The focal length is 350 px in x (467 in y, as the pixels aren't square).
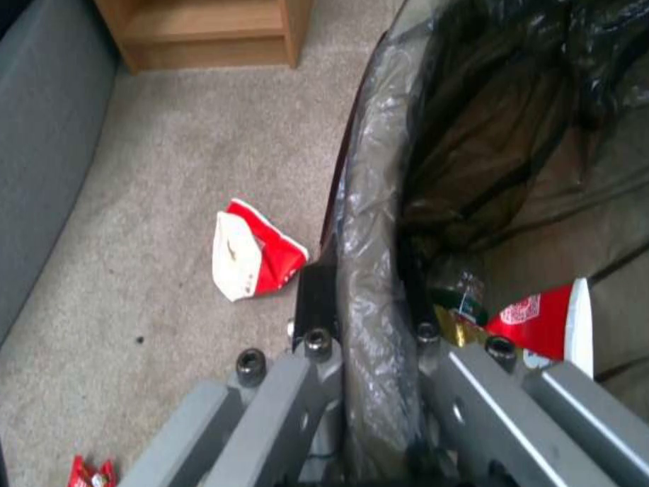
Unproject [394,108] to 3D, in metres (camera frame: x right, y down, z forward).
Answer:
(0.023, -0.033, 0.114)

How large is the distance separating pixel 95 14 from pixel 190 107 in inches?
9.40

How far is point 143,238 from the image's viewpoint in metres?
0.571

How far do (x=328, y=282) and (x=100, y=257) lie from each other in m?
0.579

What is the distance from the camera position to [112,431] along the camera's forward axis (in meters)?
0.437

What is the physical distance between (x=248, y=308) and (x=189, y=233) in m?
0.157

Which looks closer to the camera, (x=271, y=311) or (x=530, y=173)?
(x=530, y=173)

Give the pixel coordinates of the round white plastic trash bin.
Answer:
(378, 219)

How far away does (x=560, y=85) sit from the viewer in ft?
0.619

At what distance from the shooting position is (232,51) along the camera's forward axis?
2.471ft

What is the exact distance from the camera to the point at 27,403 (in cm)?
46.4

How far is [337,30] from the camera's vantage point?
0.771 meters

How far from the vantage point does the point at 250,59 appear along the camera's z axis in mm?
761

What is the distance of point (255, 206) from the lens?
58.1cm

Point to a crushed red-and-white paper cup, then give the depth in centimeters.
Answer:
[255, 250], 49.8 centimeters

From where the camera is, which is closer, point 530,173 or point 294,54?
point 530,173

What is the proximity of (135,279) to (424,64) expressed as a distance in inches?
21.28

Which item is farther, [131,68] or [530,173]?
[131,68]

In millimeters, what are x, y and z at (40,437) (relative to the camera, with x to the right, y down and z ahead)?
(-370, 190, 442)
